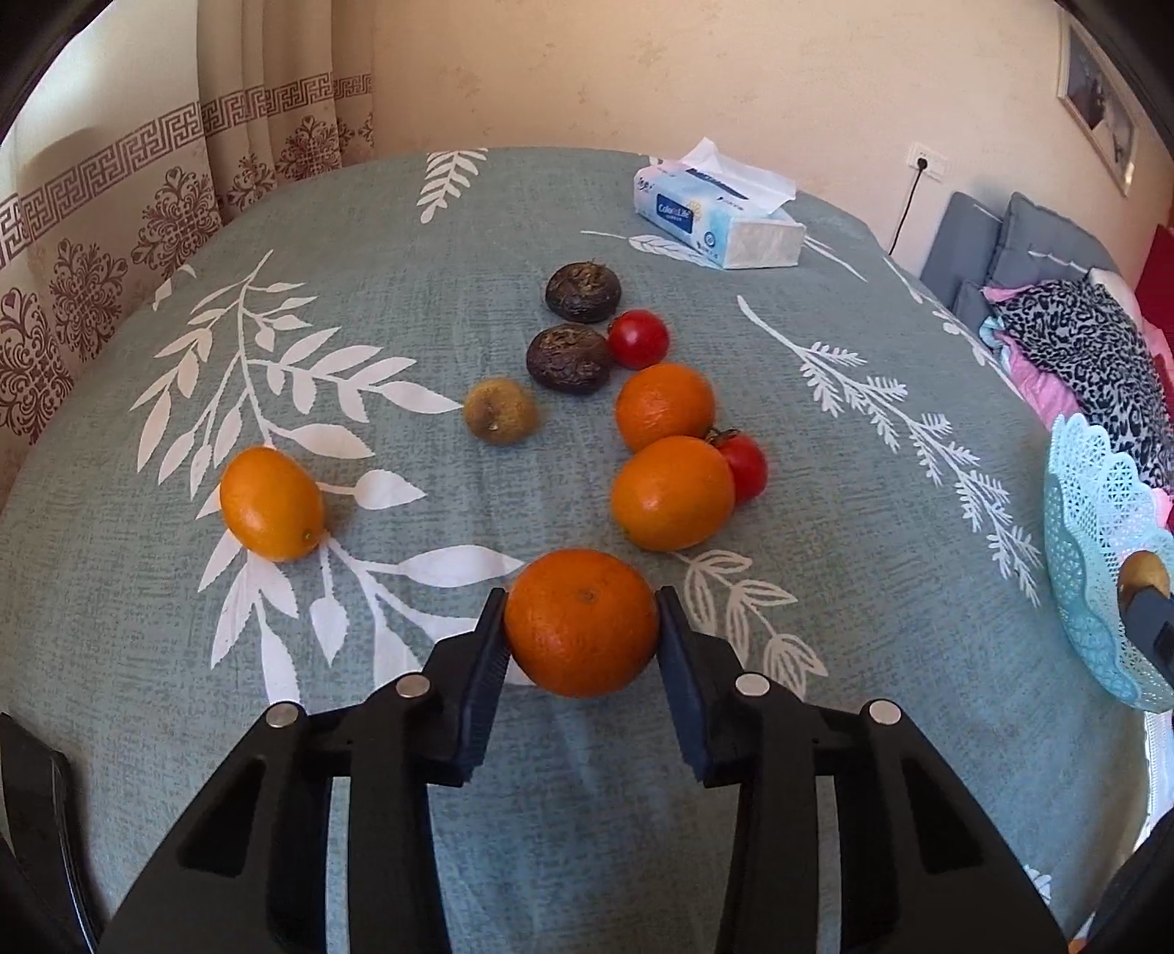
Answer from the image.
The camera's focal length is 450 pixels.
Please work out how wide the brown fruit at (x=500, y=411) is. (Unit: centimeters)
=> ~2.8 cm.
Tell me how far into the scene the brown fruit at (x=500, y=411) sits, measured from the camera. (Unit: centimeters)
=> ~16.5 cm.
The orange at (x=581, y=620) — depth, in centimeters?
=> ~9.9 cm.
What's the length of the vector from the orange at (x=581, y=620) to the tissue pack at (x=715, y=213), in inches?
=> ~11.7 in.
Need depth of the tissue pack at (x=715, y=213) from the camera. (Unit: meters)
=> ~0.270 m.
